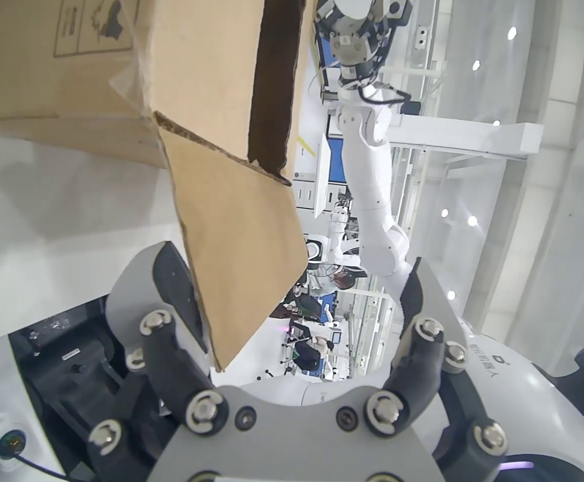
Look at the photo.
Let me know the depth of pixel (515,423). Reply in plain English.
Pixel (515,423) appears at a camera distance of 26 cm.
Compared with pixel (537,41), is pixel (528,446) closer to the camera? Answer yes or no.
Yes
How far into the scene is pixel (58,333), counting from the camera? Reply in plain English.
From the look of it, pixel (58,333) is 57 cm from the camera.
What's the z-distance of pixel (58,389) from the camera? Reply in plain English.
The depth at pixel (58,389) is 54 cm.
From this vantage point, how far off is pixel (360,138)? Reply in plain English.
From the look of it, pixel (360,138) is 46 cm from the camera.
